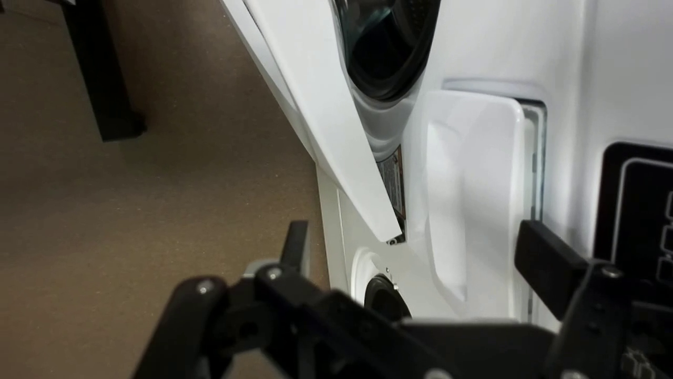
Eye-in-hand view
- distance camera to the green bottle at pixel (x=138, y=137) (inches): not in view
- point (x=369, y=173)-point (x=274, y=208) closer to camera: point (x=369, y=173)
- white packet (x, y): no white packet in this image
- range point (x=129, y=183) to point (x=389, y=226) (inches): 30.4
